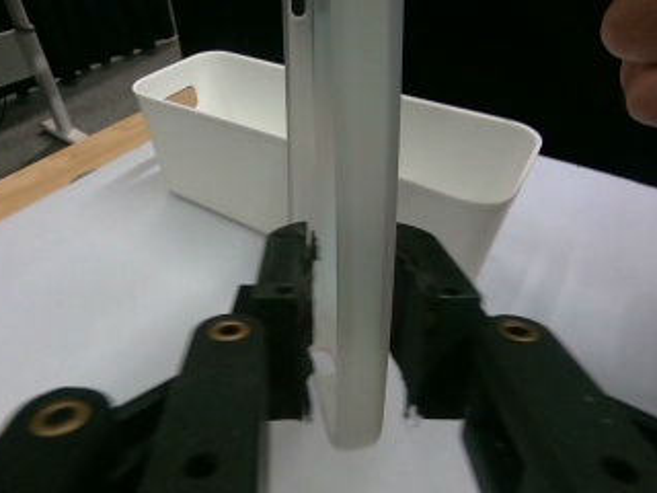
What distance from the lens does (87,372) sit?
0.253 meters

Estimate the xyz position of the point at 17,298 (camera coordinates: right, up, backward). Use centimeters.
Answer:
(-21.2, -3.6, -29.1)

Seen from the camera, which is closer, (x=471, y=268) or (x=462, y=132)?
(x=471, y=268)

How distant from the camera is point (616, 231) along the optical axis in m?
0.366

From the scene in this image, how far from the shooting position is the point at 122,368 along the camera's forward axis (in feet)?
0.841

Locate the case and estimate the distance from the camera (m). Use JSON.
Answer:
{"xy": [348, 206], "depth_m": 0.066}

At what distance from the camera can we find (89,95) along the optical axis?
1.958m

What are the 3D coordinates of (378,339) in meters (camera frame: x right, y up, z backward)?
(0.008, -0.015, -0.071)

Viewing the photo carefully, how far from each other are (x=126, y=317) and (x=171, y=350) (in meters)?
0.043

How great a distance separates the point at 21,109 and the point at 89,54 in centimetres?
45.3

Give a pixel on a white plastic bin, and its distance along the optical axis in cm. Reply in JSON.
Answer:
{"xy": [210, 155], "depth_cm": 31.4}

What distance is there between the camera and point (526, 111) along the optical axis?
0.697 m

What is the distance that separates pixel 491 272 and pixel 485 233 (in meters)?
0.093

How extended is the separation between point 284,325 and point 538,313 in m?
0.267

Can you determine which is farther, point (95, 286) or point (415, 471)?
point (95, 286)

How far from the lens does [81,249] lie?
32.8cm

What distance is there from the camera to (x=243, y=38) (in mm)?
1274

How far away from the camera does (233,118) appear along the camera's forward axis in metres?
0.399
